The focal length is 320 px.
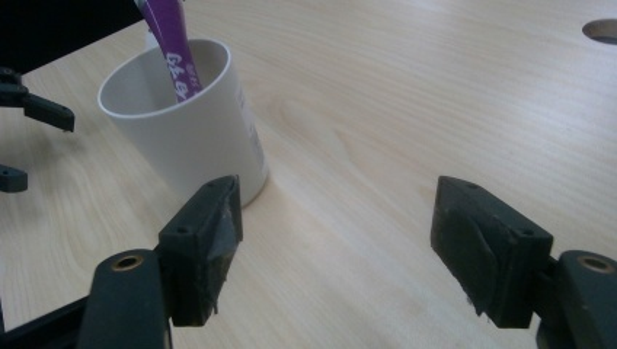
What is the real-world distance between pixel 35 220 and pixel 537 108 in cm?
41.4

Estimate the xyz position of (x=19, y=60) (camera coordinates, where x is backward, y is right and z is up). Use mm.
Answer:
(-492, -450, 178)

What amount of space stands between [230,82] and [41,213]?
0.717 ft

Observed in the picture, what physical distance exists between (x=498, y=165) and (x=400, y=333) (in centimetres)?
13.4

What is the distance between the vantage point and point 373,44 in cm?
34.2

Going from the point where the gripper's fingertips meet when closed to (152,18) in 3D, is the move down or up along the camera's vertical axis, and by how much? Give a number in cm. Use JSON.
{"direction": "up", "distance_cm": 8.7}

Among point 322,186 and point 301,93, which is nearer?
point 322,186

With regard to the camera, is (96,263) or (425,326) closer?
(425,326)

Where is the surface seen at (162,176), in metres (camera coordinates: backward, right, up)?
(-0.201, -0.093, -0.002)

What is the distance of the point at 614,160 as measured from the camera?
205mm

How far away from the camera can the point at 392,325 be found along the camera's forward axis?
0.165m

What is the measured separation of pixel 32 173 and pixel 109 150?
0.076 m

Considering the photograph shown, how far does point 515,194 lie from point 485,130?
0.060m

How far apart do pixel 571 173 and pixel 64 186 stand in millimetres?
394

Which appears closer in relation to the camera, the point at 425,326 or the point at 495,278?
the point at 495,278

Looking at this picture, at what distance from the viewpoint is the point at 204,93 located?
157 mm

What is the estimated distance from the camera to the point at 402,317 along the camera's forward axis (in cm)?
16.7

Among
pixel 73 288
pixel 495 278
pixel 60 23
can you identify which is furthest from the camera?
pixel 60 23

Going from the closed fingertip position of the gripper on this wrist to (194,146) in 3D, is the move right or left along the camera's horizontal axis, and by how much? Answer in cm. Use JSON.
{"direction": "left", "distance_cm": 7.1}

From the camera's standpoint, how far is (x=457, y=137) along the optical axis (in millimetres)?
239

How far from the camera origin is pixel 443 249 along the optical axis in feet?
0.305

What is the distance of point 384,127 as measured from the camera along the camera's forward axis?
25.9cm

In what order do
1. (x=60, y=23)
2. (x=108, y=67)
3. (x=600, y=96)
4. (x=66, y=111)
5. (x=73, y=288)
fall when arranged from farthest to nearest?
1. (x=60, y=23)
2. (x=108, y=67)
3. (x=66, y=111)
4. (x=600, y=96)
5. (x=73, y=288)

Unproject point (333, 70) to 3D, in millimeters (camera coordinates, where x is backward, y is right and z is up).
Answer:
(-323, 27, 106)

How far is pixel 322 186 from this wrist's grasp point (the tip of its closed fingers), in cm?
11.8

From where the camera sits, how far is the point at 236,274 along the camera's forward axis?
197 mm

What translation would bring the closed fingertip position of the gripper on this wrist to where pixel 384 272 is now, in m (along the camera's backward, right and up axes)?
(-0.071, 0.036, -0.051)
